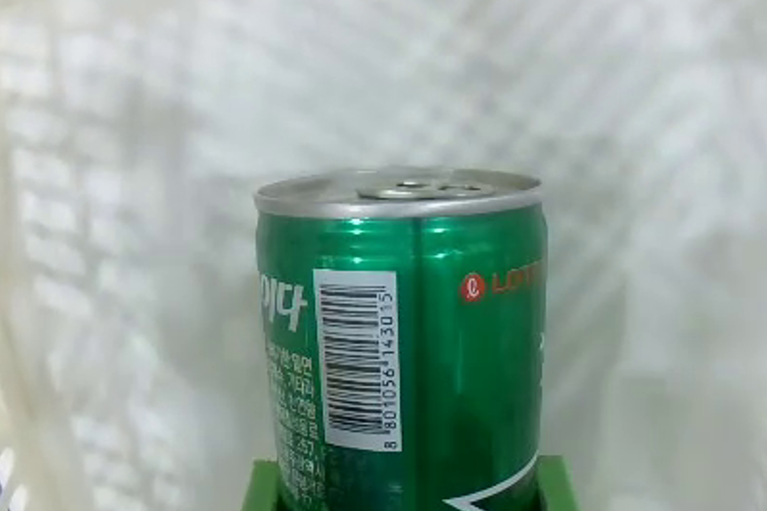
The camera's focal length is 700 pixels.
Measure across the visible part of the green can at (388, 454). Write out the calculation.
True size ≈ 4.7 cm
Endpoints: (277, 454), (537, 454)
Apparent size = 537 − 277 = 260 px
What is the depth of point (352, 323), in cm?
10.7
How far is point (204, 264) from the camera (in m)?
0.16
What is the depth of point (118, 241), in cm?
16.3
